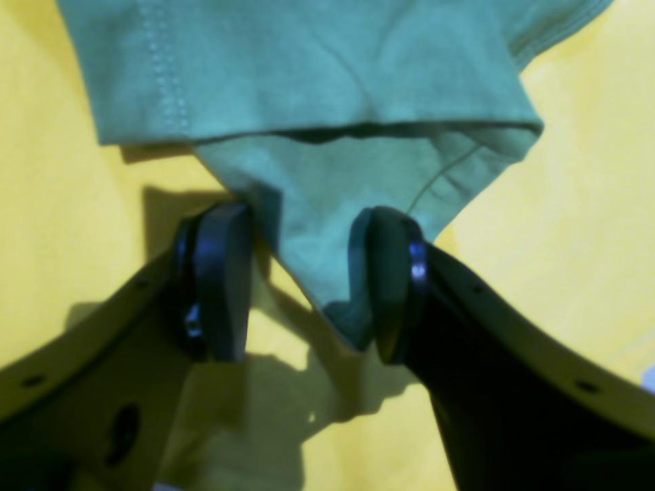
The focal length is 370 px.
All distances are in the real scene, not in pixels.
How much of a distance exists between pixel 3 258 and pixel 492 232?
0.173 meters

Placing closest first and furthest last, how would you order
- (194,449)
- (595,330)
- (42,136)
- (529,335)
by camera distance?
(529,335) → (42,136) → (194,449) → (595,330)

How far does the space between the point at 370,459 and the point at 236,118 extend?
0.169m

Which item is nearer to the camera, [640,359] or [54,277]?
[54,277]

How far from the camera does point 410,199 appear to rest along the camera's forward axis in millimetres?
126

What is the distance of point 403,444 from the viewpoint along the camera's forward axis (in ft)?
0.620

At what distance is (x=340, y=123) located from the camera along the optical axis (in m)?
0.118

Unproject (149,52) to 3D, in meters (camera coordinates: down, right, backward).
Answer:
(-0.051, -0.047, -0.097)

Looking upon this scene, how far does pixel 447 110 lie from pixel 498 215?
55 mm

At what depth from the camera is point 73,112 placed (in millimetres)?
97

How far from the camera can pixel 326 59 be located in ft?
0.366

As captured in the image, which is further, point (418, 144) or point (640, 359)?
point (640, 359)

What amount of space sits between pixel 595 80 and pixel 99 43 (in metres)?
0.173

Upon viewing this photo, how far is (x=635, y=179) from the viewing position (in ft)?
0.579

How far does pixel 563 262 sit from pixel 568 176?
0.041 m

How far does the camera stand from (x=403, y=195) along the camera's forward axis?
0.410 ft

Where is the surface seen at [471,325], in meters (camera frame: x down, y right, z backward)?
(0.015, 0.027, -0.072)

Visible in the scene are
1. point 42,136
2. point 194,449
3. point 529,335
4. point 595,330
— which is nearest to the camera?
point 529,335

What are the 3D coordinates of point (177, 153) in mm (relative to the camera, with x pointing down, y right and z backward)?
(-28, -45, -110)

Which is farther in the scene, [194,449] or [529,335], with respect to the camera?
[194,449]

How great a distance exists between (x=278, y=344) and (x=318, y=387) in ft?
0.098

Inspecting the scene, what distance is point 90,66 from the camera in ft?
0.306

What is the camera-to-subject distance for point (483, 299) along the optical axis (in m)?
0.077
